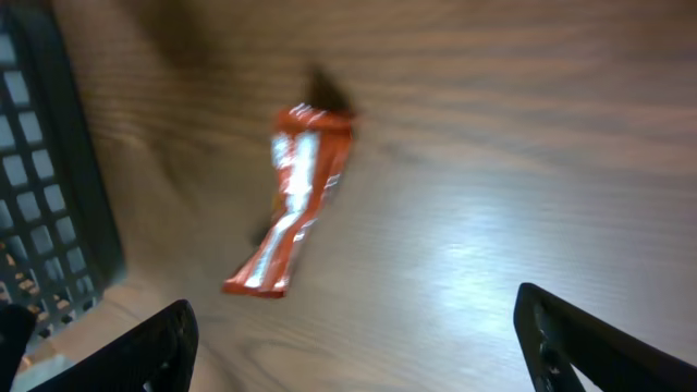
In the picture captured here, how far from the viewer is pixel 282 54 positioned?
0.761ft

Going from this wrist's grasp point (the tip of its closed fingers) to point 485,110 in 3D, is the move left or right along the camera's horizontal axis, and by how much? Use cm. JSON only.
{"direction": "right", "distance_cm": 7.3}

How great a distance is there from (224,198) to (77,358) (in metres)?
0.618

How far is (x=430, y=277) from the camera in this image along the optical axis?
0.763ft

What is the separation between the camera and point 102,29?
312mm

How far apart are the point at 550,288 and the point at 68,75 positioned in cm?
45.6

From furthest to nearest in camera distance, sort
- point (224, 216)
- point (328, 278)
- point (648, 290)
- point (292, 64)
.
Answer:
point (224, 216) → point (328, 278) → point (292, 64) → point (648, 290)

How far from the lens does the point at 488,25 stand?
0.560 ft

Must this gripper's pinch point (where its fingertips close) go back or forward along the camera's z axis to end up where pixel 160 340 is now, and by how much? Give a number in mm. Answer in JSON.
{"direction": "back", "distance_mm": 18}

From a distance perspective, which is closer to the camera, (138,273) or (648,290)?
(648,290)

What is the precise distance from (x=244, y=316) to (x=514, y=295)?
25.3cm

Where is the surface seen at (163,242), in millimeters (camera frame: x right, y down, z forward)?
(-195, 51, 378)

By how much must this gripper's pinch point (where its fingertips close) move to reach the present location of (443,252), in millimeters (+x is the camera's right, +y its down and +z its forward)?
(62, 1, 127)

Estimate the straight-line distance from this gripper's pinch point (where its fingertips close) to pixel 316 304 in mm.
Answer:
208

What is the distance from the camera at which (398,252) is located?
0.783 feet

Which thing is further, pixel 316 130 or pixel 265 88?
pixel 265 88

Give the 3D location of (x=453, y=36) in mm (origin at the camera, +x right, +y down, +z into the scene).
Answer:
(55, -81, 180)

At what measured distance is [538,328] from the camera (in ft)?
0.267

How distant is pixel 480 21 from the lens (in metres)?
0.172

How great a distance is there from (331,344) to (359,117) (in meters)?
0.195

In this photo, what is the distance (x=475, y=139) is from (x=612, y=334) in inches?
5.46

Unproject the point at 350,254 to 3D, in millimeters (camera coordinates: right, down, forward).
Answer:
(4, 44, 259)

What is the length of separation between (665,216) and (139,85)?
0.379 metres

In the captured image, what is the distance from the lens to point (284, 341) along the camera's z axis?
0.333 metres

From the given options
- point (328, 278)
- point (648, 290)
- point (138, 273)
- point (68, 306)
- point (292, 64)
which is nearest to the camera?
point (648, 290)

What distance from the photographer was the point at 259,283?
285 mm
